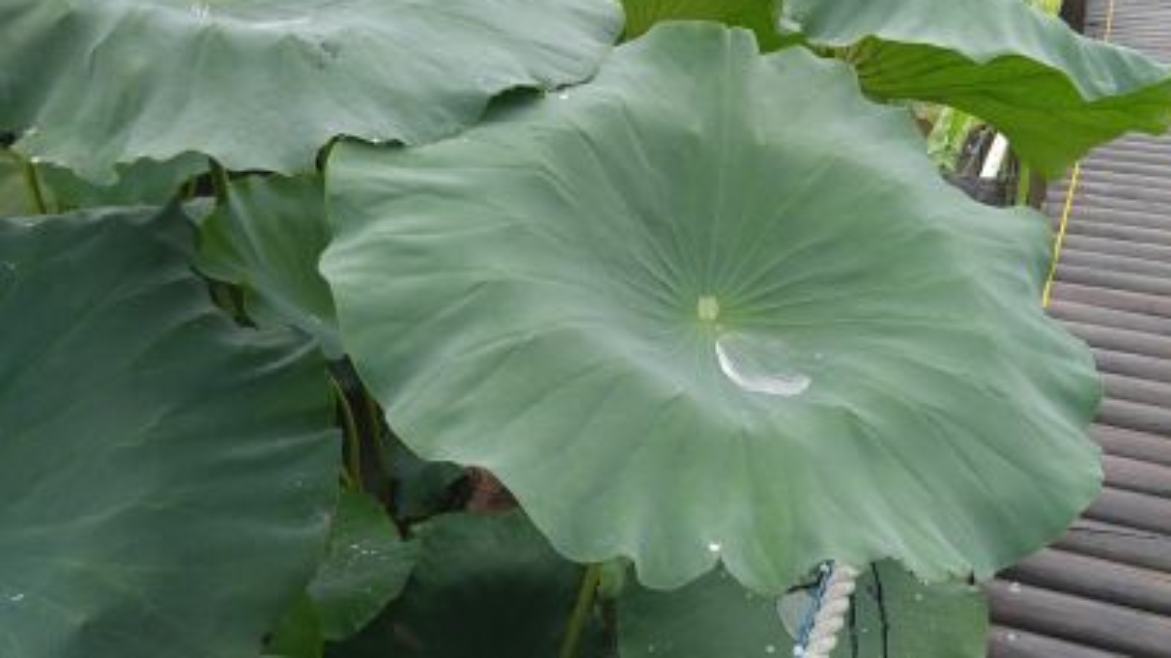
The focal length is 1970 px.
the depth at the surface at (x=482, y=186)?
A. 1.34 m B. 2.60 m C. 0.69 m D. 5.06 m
A.
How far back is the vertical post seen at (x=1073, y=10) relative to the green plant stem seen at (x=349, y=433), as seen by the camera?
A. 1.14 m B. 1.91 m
B.
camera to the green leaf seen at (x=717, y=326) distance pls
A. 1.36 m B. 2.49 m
A.
